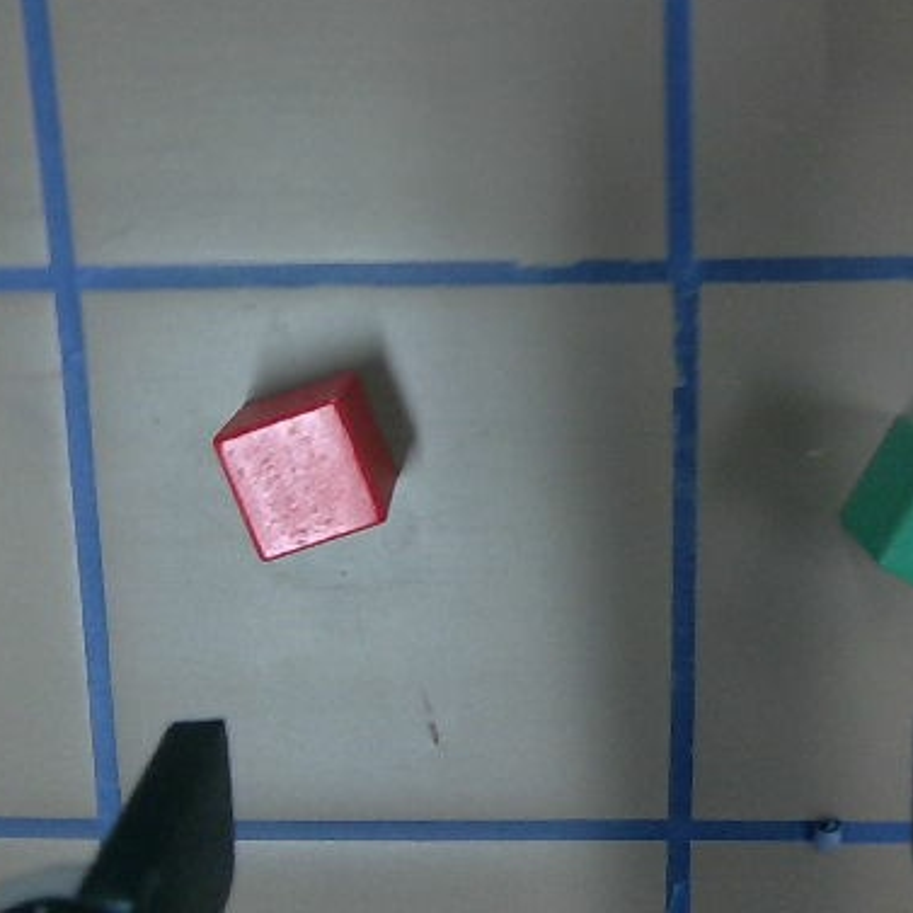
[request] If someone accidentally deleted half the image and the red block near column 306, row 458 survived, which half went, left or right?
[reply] right
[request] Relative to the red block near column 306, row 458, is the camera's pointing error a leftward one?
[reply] no
